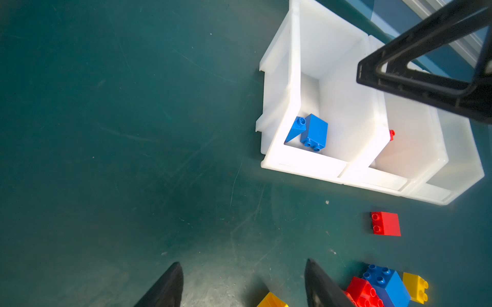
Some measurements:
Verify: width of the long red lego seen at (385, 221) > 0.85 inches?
yep
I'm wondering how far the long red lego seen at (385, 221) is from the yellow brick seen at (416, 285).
A string stretched from the yellow brick seen at (416, 285) to the long red lego seen at (385, 221) would measure 4 inches.
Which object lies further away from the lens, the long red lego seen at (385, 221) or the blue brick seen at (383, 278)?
Out of the long red lego seen at (385, 221) and the blue brick seen at (383, 278), the one further from the camera is the long red lego.
